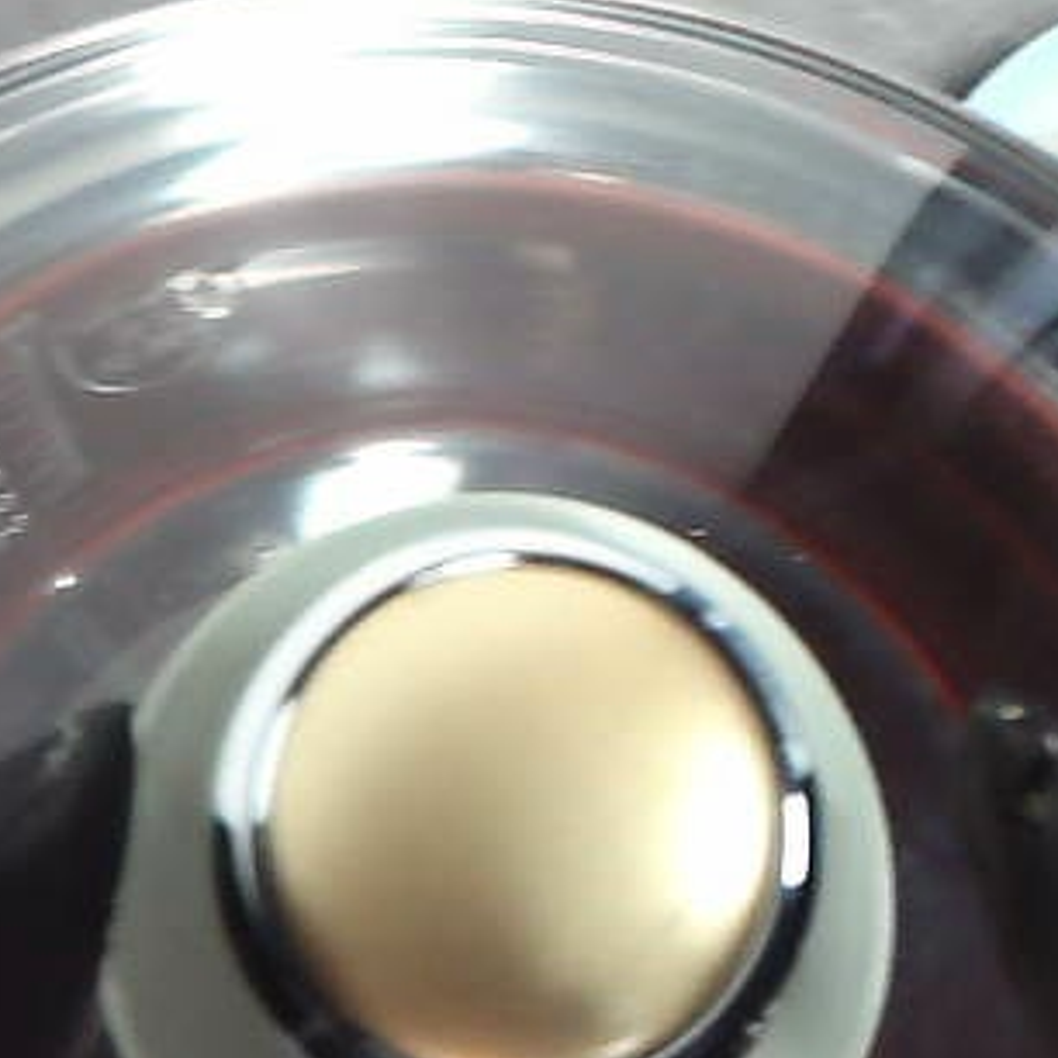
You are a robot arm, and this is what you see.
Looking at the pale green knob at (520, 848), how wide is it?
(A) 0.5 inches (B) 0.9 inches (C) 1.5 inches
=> C
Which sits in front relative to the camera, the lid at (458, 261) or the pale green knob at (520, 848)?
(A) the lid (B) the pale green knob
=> B
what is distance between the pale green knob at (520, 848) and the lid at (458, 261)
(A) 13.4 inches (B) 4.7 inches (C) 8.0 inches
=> B
